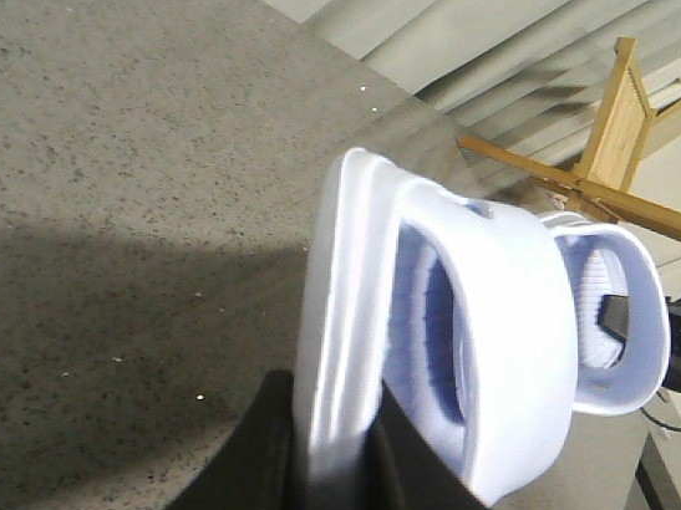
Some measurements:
distance between point [147, 240] and point [202, 194] (centimetres) = 6.5
distant one of point [28, 449], point [147, 240] = point [147, 240]
point [230, 116] range from camera (centimetres) = 43.5
measured depth of point [26, 458] (centimetres) = 22.0
point [153, 81] z-depth (centimetres) = 37.6
